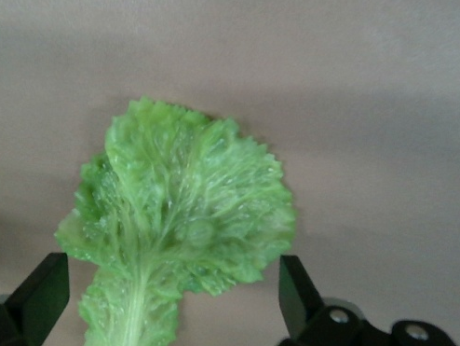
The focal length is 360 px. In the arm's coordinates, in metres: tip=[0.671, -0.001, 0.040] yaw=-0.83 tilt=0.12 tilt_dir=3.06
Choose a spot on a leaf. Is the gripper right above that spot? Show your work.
Leaf: pixel (181, 204)
Going straight down, the gripper lands at: (182, 240)
Gap right in the image ≈ -0.001 m
Gap up in the image ≈ 0.018 m
Image right, in the arm's axes = (cos(yaw), sin(yaw)) = (cos(-0.83), sin(-0.83)) = (0.675, -0.738)
Image up, in the arm's axes = (-sin(yaw), cos(yaw)) = (0.738, 0.675)
Move = gap right * image right + gap up * image up = -0.001 * (0.675, -0.738) + 0.018 * (0.738, 0.675) = (0.013, 0.013) m
Target = tip + move = (0.671, -0.001) + (0.013, 0.013) = (0.684, 0.012) m
Length of the move = sqrt(0.013^2 + 0.013^2) = 0.018 m
Lined up (within 0.02 m)? 0.018 < 0.02, so yes
